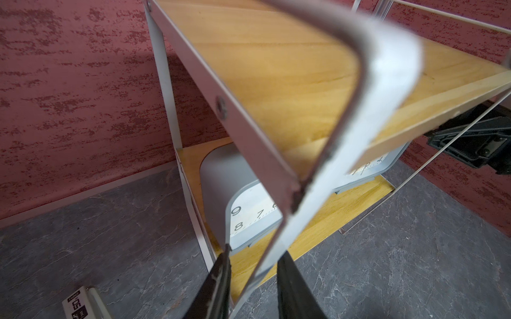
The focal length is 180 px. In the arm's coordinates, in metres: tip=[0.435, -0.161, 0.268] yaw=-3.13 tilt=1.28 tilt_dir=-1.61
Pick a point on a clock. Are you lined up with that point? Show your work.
Clock: pixel (242, 213)
Where the gripper would land if lowered straight down: (253, 259)
Error right in the image ≈ -0.003 m
Error up in the image ≈ 0.050 m
Image right, in the arm's axes = (cos(yaw), sin(yaw)) = (cos(-3.13), sin(-3.13)) = (-1.000, -0.012)
Image up, in the arm's axes = (-sin(yaw), cos(yaw)) = (0.012, -1.000)
Move = error right × image right + error up × image up = -0.003 × (-1.000, -0.012) + 0.050 × (0.012, -1.000) = (0.004, -0.050) m
Goal = tip + move = (0.435, -0.161) + (0.004, -0.050) = (0.439, -0.211) m
Length of the move = √(0.004² + (-0.050)²) = 0.050 m
Lined up (within 0.02 m)? 0.050 ≥ 0.02, so no
